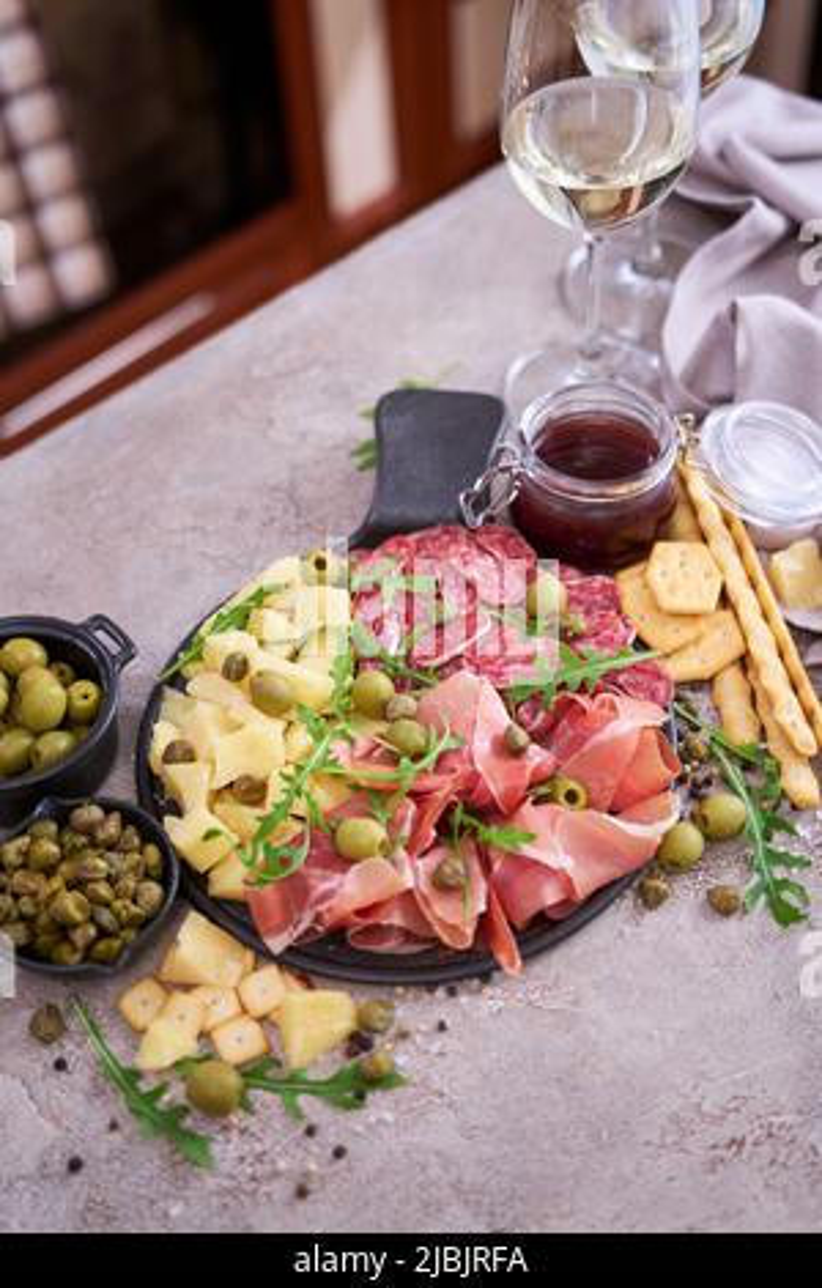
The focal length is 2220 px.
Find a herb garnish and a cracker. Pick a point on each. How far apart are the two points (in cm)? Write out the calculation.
Herb garnish: at (760, 823), depth: about 94.9 cm
Cracker: at (656, 617), depth: about 100.4 cm
Difference across the image: about 9.7 cm
Depth difference = 100.4 - 94.9 = 5.5 cm
Straight-line distance = sqrt(difference across the image^2 + depth difference^2) = sqrt(9.7^2 + 5.5^2) = 11.2 cm
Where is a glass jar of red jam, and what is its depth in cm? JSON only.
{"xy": [587, 475], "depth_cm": 102.5}
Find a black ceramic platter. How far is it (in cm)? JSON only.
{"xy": [401, 505], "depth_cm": 103.9}
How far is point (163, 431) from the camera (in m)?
1.14
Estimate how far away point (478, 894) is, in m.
0.90
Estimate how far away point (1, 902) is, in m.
0.89
